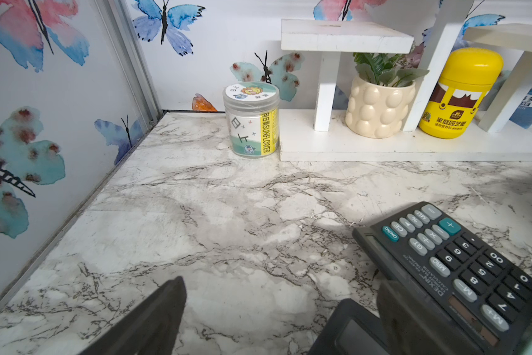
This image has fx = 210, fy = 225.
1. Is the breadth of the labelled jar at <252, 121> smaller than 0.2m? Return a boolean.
true
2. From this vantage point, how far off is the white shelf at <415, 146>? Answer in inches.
Its depth is about 13.4in.
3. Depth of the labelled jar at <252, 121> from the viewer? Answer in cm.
29.5cm or so.
